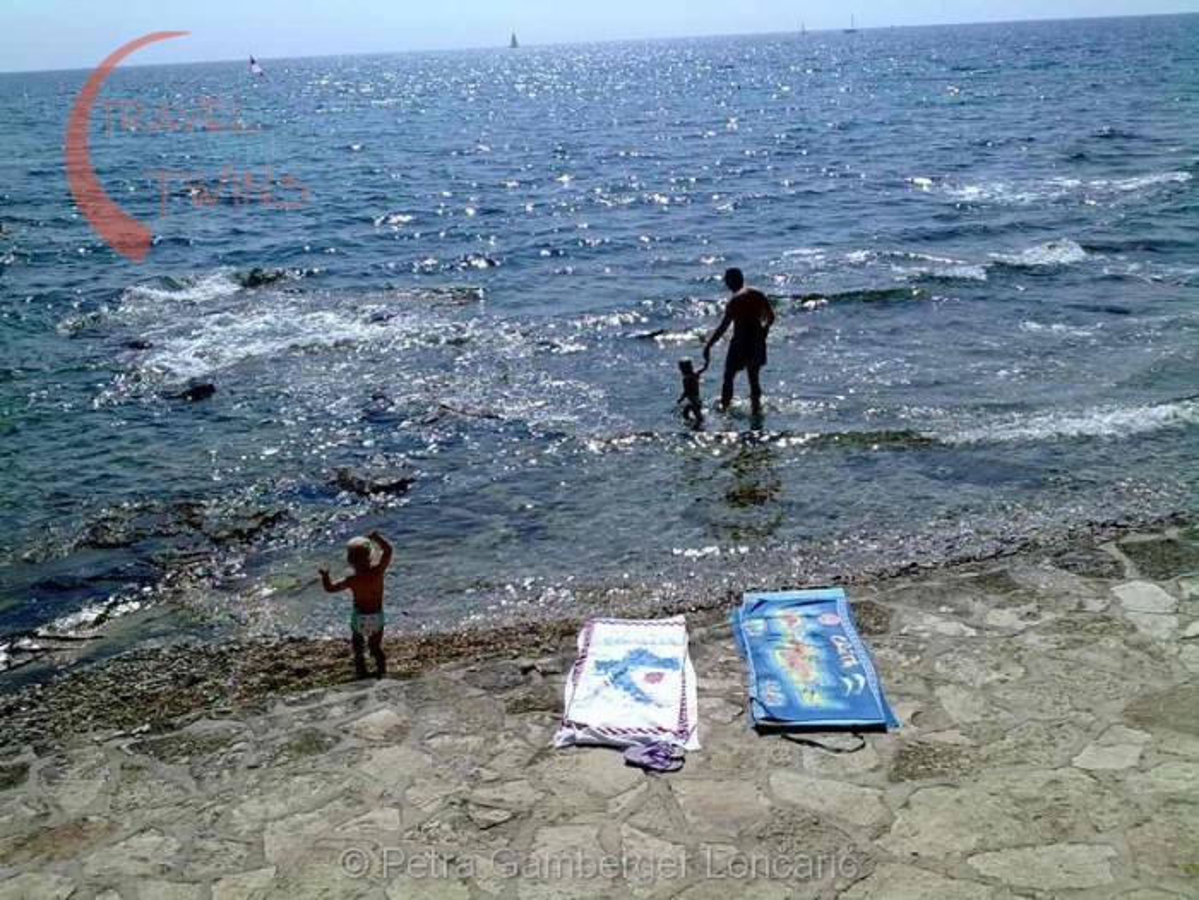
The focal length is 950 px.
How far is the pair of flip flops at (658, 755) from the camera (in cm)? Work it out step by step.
Edges: (624, 757), (685, 757)
Actual span: about 38.9 cm
Span in the image = 685 - 624 = 61 px
Distance = focal length * actual span / span in the image = 950 * 38.9 / 61 = 605.8 cm
